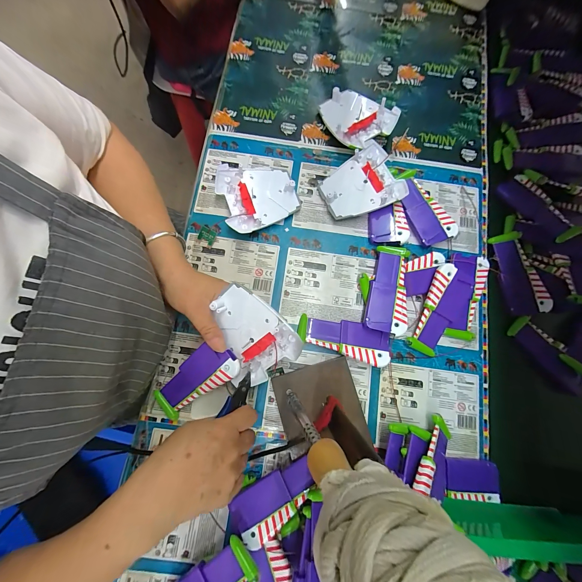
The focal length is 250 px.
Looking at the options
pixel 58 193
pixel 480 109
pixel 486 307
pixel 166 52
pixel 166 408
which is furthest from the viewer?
pixel 166 52

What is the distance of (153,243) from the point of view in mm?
297

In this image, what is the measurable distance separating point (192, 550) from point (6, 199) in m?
0.387

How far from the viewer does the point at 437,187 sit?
397 millimetres

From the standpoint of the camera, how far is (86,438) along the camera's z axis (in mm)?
218

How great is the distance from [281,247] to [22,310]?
27.2 cm

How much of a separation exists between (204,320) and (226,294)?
0.037 metres

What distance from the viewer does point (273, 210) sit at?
36.5 cm

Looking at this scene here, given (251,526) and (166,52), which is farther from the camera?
(166,52)

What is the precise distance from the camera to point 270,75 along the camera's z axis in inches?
16.65

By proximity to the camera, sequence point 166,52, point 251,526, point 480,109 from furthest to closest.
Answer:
point 166,52 → point 480,109 → point 251,526

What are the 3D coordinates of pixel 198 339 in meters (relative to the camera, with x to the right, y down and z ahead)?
(-0.124, 0.065, 0.342)

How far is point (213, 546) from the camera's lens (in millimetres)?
295

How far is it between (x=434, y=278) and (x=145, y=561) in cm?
48.5

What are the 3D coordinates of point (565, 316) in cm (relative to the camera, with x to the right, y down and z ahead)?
(42.6, 4.0, 39.5)

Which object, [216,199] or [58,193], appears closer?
[58,193]

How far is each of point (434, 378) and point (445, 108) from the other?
17.07 inches

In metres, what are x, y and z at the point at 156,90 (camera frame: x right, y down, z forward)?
(-0.400, -0.594, 0.755)

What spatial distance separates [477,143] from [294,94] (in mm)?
310

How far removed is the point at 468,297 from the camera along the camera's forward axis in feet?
1.130

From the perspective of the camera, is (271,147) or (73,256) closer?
(73,256)

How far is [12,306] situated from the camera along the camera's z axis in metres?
0.169

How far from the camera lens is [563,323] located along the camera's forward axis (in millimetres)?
398
